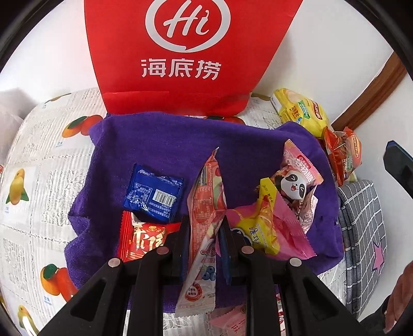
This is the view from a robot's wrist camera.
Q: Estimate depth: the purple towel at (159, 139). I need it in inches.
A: 7.4 in.
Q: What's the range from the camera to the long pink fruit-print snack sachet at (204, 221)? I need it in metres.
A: 0.100 m.
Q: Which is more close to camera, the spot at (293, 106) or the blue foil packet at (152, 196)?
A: The blue foil packet at (152, 196).
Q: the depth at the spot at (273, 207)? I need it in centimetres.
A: 15.5 cm.
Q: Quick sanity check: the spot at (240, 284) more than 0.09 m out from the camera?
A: No.
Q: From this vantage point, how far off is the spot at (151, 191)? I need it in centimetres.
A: 15.6 cm.
